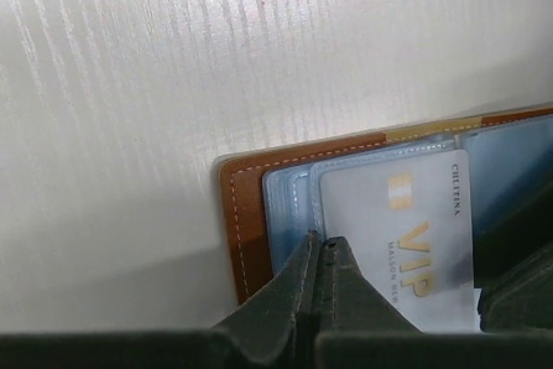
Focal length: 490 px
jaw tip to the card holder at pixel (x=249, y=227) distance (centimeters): 2.5
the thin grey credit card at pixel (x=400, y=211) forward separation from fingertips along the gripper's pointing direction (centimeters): 1.6
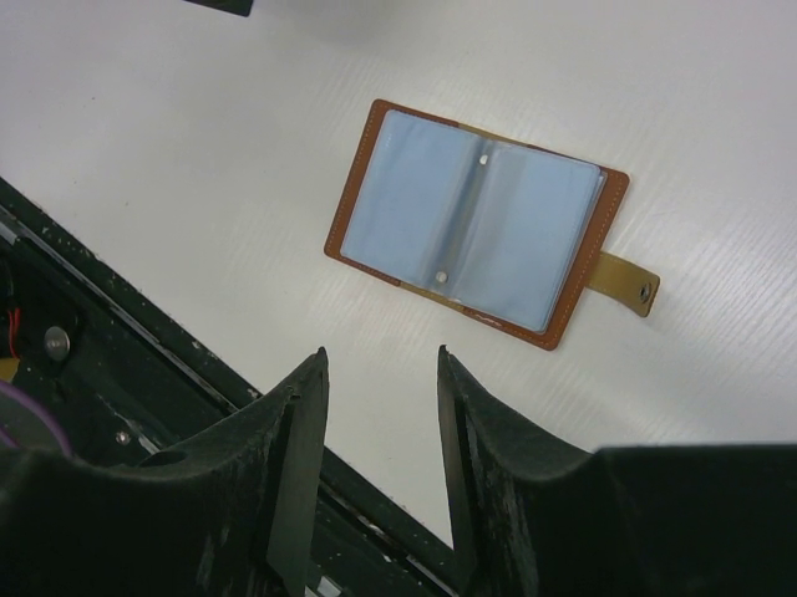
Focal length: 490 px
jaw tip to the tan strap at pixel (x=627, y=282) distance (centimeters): 16.7
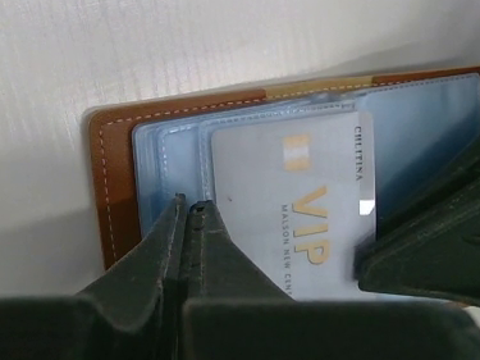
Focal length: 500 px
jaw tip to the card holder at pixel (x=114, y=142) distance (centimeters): 3.1
